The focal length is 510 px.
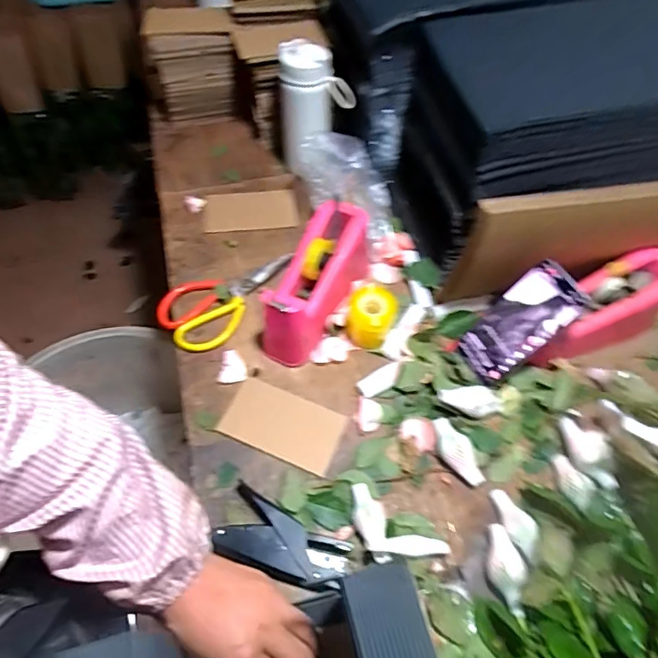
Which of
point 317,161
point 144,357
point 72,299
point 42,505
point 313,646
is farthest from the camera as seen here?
point 72,299

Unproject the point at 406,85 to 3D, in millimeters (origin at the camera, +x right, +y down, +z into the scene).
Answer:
(108, -338, 707)

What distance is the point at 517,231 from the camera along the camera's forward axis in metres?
0.567

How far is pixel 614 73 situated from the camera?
0.841 meters

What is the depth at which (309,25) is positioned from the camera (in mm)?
853

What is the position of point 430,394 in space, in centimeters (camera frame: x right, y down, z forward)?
(12.6, 8.1, 63.5)

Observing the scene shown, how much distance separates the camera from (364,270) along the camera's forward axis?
74.2 centimetres

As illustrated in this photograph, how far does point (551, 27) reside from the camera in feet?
2.470

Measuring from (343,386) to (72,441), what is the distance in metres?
0.335

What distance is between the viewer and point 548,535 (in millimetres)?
506

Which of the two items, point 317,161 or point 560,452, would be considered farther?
point 317,161

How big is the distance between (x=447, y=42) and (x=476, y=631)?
2.340 feet

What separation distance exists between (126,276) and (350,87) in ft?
4.052

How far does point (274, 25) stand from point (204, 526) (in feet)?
2.546

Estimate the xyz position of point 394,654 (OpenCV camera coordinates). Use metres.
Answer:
(0.044, 0.218, 0.341)

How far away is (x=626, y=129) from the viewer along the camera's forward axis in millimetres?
575

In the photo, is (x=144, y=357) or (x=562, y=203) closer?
(x=562, y=203)

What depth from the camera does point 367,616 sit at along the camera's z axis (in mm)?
350

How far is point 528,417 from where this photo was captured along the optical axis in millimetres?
620

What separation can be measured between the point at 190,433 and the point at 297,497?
0.499 ft

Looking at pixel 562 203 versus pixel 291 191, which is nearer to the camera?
pixel 562 203

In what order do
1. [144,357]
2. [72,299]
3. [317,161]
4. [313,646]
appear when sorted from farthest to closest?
[72,299], [144,357], [317,161], [313,646]

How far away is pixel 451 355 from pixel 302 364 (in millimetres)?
193
